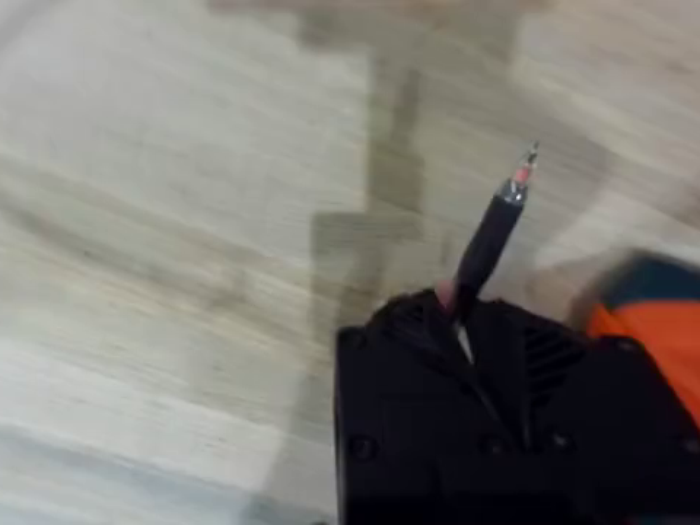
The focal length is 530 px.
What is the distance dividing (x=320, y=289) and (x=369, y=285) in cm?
2.4

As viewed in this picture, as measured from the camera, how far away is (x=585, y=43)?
22.6 centimetres

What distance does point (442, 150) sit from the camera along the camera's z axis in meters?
0.239

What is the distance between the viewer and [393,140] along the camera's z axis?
235mm

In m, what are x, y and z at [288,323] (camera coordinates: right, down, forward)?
(-0.031, 0.030, 0.264)

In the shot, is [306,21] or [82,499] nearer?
[306,21]

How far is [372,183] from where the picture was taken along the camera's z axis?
0.792 feet

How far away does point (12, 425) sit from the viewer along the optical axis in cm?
27.1

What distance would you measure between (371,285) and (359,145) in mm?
68

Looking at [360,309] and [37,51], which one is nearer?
[37,51]

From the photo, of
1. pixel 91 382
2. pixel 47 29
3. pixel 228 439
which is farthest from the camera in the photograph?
pixel 228 439

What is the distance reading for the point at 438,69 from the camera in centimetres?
22.5

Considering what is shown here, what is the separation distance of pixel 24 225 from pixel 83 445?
0.124 meters

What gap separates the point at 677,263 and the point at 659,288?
0.032 metres

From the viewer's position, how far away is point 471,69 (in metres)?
0.226

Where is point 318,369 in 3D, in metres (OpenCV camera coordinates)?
(-0.016, 0.056, 0.276)

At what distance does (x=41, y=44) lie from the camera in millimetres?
207

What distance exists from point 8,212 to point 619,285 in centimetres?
28.6

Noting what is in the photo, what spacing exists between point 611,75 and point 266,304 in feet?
0.605

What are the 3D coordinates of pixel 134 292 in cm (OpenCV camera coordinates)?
(-10.3, 1.4, 25.1)

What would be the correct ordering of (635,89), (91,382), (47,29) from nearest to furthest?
(47,29)
(635,89)
(91,382)

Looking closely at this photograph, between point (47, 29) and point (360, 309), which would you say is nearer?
point (47, 29)

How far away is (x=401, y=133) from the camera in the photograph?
234mm
